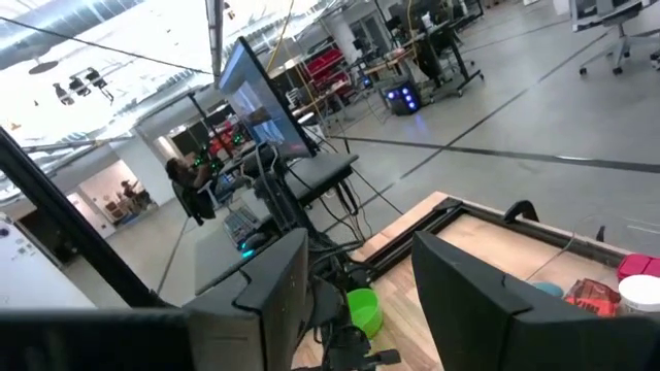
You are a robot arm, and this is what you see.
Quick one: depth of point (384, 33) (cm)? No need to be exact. 546 centimetres.
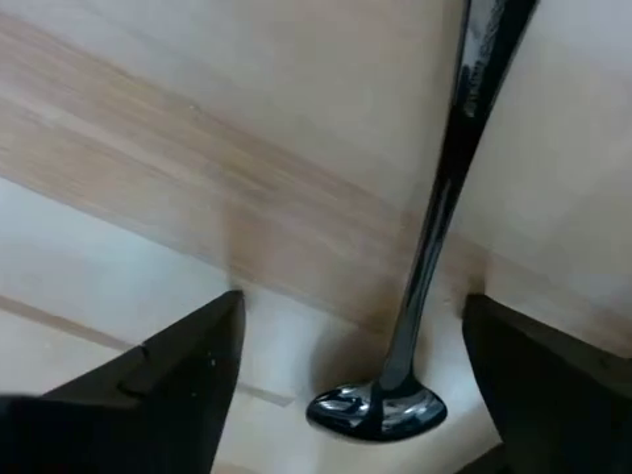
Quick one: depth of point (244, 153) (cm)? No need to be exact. 8 centimetres.
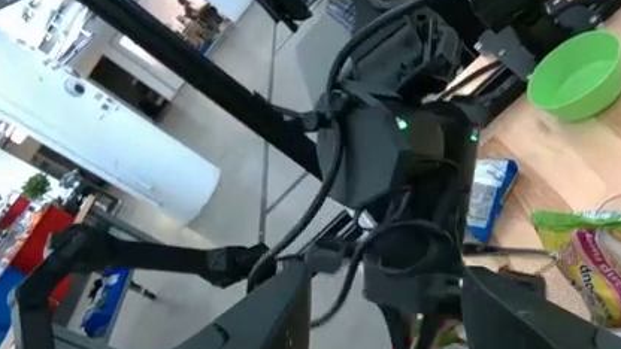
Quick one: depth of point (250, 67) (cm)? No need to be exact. 521 centimetres.
